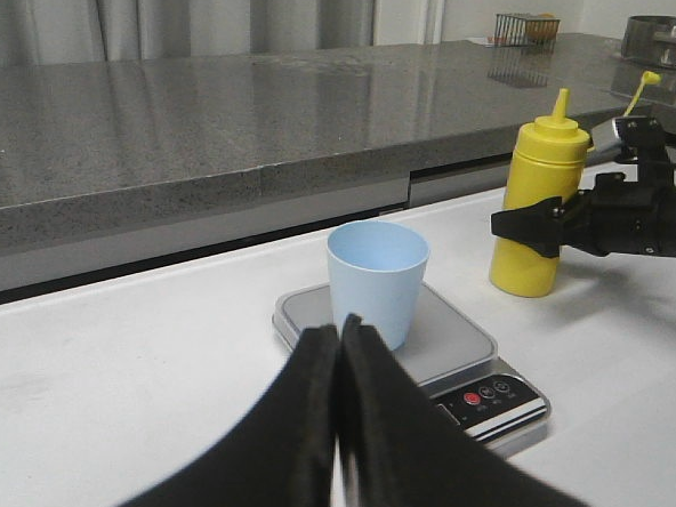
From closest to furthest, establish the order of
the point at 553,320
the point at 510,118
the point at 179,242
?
1. the point at 553,320
2. the point at 179,242
3. the point at 510,118

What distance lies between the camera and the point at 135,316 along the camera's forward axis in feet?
1.707

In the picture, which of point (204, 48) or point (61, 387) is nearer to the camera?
point (61, 387)

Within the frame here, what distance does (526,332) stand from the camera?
52.1 cm

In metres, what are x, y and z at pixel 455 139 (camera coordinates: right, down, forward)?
(0.152, -0.148, 0.726)

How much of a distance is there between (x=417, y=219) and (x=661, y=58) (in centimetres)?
82.6

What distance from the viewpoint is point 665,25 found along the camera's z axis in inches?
45.39

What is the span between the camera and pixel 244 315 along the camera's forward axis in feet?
1.727

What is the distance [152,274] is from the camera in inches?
22.92

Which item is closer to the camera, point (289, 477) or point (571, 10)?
point (289, 477)

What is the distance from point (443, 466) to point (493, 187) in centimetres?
79.9

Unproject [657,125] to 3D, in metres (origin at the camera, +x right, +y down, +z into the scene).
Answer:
(0.259, -0.105, 0.456)

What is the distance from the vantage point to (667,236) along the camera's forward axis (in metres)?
0.446

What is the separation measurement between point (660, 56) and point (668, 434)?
103.5 cm

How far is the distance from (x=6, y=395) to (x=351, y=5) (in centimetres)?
112.8

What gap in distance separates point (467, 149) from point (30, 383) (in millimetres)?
564

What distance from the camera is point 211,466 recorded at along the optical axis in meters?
0.068

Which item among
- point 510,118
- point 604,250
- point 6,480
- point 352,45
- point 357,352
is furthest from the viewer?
point 352,45

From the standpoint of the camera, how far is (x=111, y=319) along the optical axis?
0.516 metres

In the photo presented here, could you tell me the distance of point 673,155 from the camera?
2.995ft

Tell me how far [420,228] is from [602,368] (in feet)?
0.908

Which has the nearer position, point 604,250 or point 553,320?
point 604,250

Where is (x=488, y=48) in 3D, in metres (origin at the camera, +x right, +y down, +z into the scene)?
(0.360, -0.492, 1.334)
